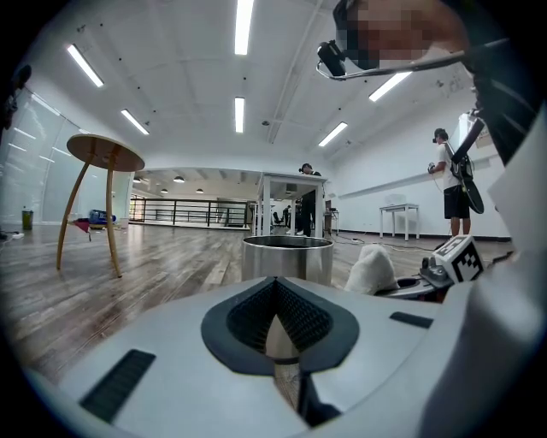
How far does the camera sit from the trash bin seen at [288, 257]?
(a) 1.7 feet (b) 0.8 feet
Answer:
b
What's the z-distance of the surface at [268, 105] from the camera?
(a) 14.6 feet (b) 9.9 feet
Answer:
b
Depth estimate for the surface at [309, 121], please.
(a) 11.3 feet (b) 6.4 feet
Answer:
a
